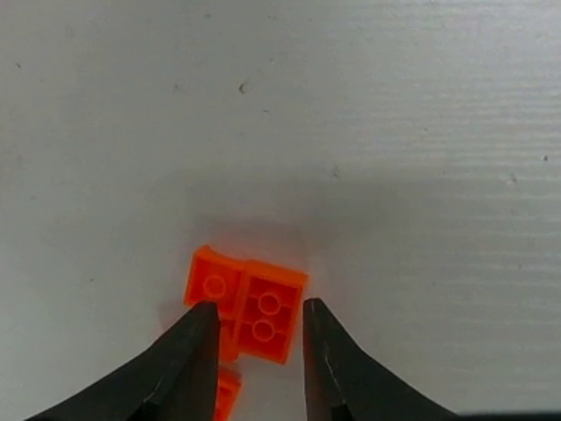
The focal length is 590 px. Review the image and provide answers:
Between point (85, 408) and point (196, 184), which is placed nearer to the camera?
point (85, 408)

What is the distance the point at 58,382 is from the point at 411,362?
11.2 centimetres

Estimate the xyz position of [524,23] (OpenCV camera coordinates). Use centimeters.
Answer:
(5.9, -4.5, 14.3)

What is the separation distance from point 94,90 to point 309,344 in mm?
96

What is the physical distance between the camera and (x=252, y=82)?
15.8 cm

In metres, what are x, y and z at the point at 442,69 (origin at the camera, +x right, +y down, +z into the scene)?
(0.040, -0.035, 0.148)

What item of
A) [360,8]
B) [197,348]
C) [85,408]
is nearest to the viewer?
[85,408]

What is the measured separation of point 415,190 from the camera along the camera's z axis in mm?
155

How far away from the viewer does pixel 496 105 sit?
14.7 cm

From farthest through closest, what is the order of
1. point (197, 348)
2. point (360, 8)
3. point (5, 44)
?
point (5, 44) → point (360, 8) → point (197, 348)

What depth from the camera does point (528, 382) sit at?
0.518ft

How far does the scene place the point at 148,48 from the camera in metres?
0.162

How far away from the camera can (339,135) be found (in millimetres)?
156

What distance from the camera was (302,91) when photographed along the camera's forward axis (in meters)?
0.156

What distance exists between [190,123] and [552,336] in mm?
113

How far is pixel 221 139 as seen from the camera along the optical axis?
16.3cm

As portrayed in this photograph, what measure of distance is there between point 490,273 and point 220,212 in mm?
75

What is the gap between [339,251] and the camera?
0.162 metres

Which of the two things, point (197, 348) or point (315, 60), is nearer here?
point (197, 348)

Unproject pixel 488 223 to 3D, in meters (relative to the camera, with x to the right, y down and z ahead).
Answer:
(0.054, 0.003, 0.153)

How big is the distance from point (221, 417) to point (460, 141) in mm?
104

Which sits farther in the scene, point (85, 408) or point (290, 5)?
point (290, 5)

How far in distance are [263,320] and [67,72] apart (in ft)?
0.291
